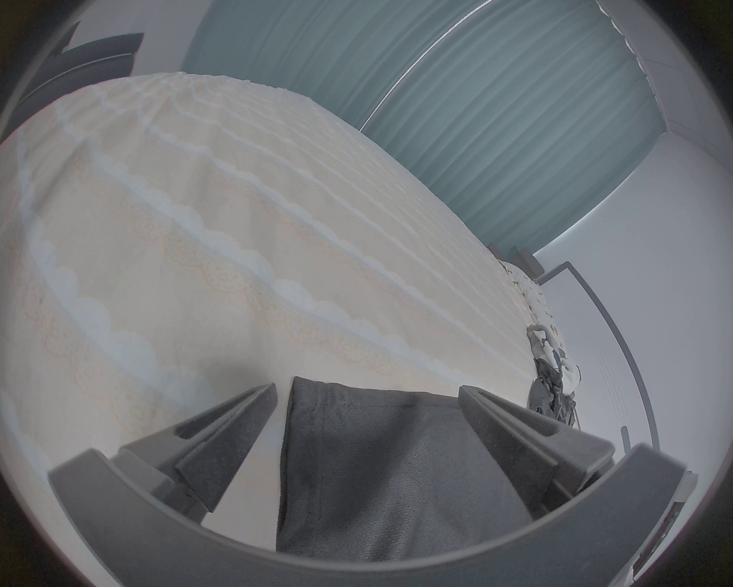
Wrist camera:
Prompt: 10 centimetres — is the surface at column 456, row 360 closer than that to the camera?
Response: no

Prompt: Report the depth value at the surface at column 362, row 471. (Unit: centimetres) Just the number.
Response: 7.9

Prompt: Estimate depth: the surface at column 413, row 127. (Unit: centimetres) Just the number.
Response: 98.8

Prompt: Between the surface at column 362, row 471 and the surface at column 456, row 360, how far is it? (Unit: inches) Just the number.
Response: 6.1

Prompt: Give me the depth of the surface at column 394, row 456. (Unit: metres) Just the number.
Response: 0.093

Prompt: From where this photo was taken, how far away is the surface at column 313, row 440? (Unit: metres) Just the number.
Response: 0.077

